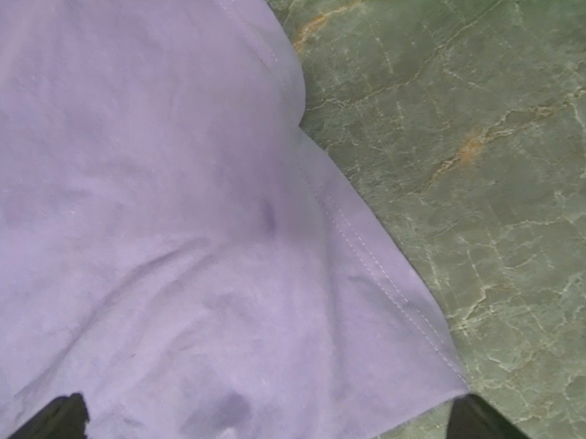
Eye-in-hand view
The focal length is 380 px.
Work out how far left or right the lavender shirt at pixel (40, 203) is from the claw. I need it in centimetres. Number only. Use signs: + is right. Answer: -13.3
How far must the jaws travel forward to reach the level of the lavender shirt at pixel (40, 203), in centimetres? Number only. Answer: 13.4
